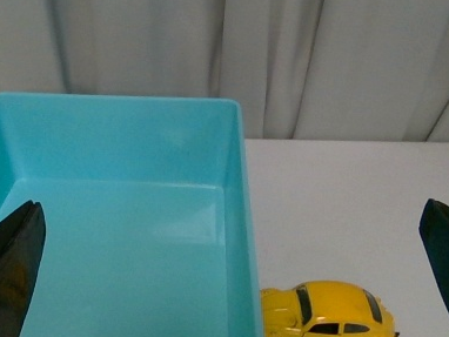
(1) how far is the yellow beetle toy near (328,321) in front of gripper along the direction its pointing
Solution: about 12.7 cm
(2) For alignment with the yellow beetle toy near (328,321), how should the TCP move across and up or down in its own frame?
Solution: 9.2 cm right, 22.0 cm down
